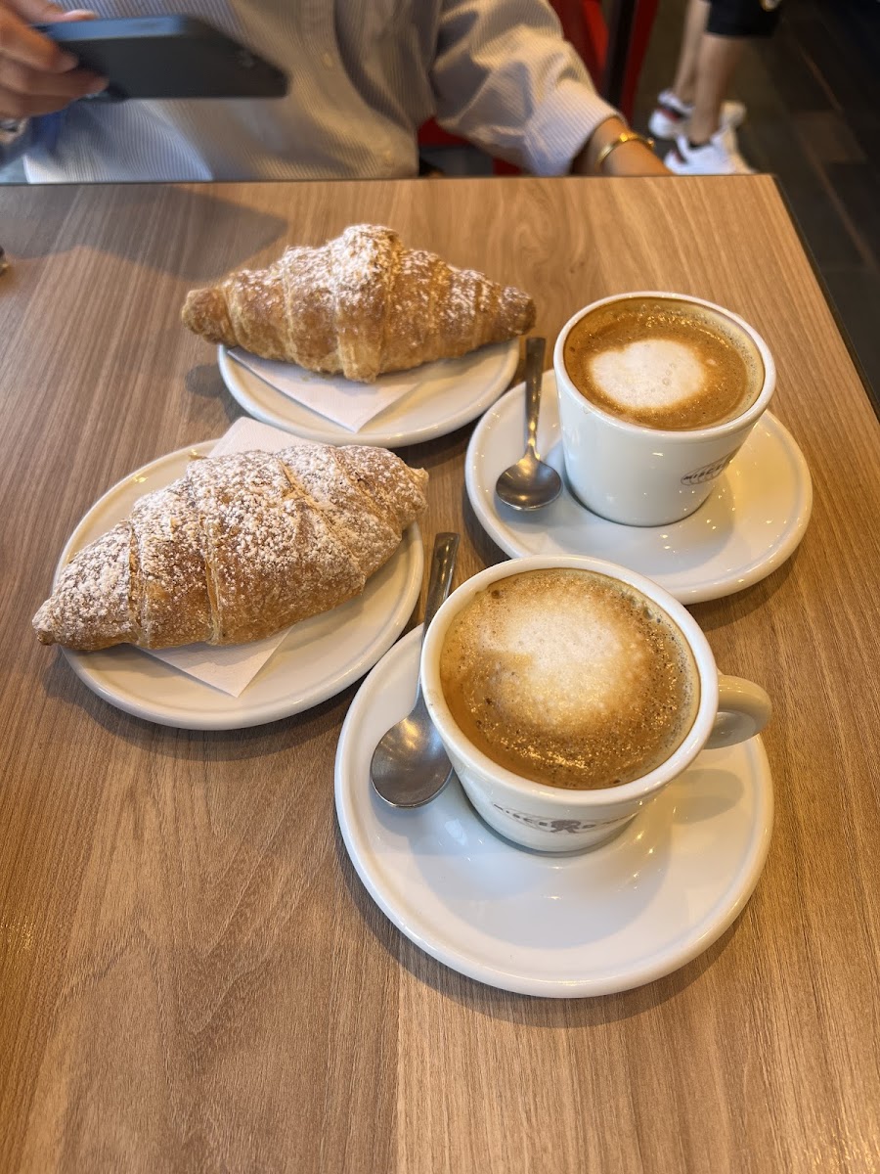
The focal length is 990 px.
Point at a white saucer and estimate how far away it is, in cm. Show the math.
Location: (553, 893)
Edge pixels: (342, 830), (747, 897)
Size in the image = sqrt((747 - 342)^2 + (897 - 830)^2) = 411 px
Physical size: about 13.5 cm
Distance = focal length * physical size / size in the image = 990 * 13.5 / 411 = 32.5 cm
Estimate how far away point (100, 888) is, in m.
0.349
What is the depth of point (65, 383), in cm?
50.8
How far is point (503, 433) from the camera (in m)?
0.452
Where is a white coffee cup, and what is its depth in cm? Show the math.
Location: (583, 806)
Edge pixels: (447, 752), (767, 697)
Size in the image = sqrt((767 - 447)^2 + (752 - 697)^2) = 325 px
Physical size: about 10.1 cm
Distance = focal length * physical size / size in the image = 990 * 10.1 / 325 = 30.8 cm
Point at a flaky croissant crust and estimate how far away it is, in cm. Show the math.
Location: (237, 550)
Edge pixels: (36, 623), (423, 482)
Size in the image = sqrt((423 - 36)^2 + (623 - 482)^2) = 412 px
Physical size: about 15.9 cm
Distance = focal length * physical size / size in the image = 990 * 15.9 / 412 = 38.2 cm
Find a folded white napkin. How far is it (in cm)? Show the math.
Location: (231, 657)
Edge pixels: (215, 688), (257, 421)
Size in the image = sqrt((257 - 215)^2 + (688 - 421)^2) = 270 px
Physical size: about 10.5 cm
Distance = focal length * physical size / size in the image = 990 * 10.5 / 270 = 38.5 cm
